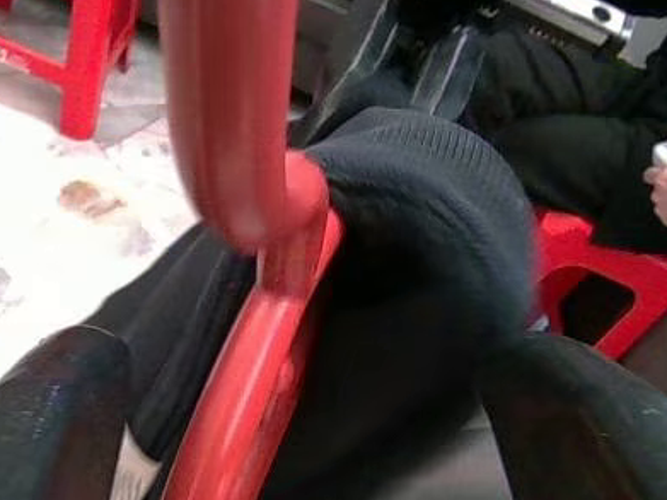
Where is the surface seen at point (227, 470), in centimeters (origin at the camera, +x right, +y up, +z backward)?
(-1.3, -2.8, -8.4)

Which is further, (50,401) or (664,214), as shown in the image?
(664,214)

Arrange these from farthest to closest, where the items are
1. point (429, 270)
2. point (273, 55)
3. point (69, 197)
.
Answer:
point (69, 197), point (429, 270), point (273, 55)

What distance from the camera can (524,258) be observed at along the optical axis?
10.0 cm

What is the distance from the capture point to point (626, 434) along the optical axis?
0.07 metres

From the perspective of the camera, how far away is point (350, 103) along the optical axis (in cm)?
19.9

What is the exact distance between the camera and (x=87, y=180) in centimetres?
124.9

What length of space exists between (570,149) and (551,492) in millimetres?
979

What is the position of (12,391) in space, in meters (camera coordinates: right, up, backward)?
(-0.033, -0.014, -0.067)

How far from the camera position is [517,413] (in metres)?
0.09

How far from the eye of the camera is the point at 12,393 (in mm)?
67

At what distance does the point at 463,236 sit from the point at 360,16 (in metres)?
0.14

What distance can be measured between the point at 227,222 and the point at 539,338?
4.9 cm

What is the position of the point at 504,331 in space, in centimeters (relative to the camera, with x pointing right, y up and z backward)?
(2.3, -1.1, -9.7)

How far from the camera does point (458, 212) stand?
9.6 cm

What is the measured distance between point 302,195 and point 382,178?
29mm

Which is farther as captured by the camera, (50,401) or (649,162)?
(649,162)

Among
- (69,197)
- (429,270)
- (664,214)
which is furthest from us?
(69,197)

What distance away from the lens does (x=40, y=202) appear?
1157mm

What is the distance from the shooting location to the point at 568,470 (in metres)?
0.07

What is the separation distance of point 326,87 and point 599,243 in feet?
2.94
